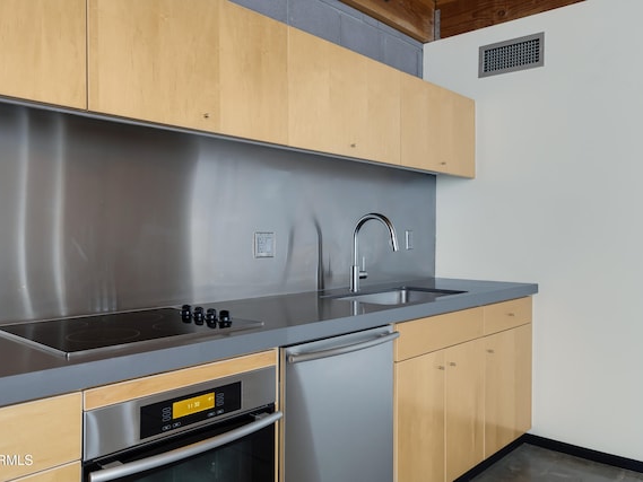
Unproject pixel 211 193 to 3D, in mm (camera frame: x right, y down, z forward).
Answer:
(-449, -194, 2193)

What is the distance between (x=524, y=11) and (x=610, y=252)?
150cm

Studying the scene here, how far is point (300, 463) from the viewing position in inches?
66.1

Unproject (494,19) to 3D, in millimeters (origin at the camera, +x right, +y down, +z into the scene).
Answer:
(1067, -1368, 3332)

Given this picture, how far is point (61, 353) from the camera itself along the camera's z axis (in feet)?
3.87

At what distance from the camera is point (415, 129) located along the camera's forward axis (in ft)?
9.15

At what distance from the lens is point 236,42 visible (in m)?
1.86

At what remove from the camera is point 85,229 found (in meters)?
1.80

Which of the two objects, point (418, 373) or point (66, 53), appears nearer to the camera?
point (66, 53)

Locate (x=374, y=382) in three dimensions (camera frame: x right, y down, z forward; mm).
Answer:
(193, 514, 1955)

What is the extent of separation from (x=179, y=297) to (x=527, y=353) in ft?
6.69

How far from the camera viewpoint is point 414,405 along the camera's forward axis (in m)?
2.17

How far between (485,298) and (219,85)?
1.62 meters

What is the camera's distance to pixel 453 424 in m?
2.41

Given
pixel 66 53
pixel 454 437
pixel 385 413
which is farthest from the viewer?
pixel 454 437

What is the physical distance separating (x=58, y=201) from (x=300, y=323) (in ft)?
2.89

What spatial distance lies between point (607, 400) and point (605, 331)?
364 mm

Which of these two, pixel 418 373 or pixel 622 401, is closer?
pixel 418 373

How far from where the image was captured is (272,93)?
1996mm

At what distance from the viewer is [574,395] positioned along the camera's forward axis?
2977mm

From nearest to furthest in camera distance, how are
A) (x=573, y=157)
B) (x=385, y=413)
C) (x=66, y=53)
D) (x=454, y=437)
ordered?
(x=66, y=53) → (x=385, y=413) → (x=454, y=437) → (x=573, y=157)

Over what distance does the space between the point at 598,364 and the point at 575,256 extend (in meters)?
0.59
